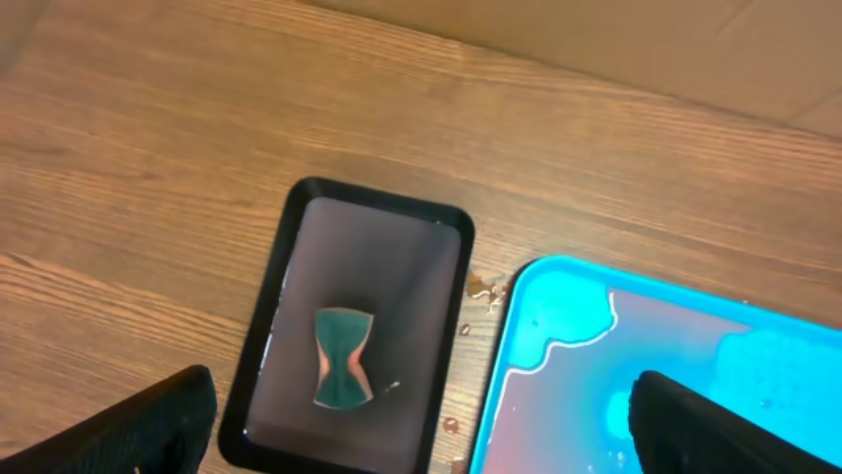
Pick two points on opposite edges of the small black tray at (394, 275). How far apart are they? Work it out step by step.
Physical span ≈ 19.9 cm
Opposite edges: (253, 316), (448, 359)
Apparent span = √((448 − 253)² + (359 − 316)²) = 200 px
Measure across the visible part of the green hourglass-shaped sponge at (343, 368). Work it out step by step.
Physical span ≈ 9.0 cm
Opposite edges: (342, 409), (345, 309)
Apparent span = √((345 − 342)² + (409 − 309)²) = 100 px
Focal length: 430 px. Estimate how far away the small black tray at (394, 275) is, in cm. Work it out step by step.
Distance = focal length × physical span / apparent span = 430 × 19.9 / 200 = 42.8 cm
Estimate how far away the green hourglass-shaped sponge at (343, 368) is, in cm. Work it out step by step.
Distance = focal length × physical span / apparent span = 430 × 9.0 / 100 = 38.7 cm
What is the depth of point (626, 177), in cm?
47.1
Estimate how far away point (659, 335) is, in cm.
43.2
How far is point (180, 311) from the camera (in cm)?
43.4
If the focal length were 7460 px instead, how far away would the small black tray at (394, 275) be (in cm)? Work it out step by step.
Distance = focal length × physical span / apparent span = 7460 × 19.9 / 200 = 742.3 cm
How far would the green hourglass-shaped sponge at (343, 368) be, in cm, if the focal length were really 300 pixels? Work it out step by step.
Distance = focal length × physical span / apparent span = 300 × 9.0 / 100 = 27.0 cm
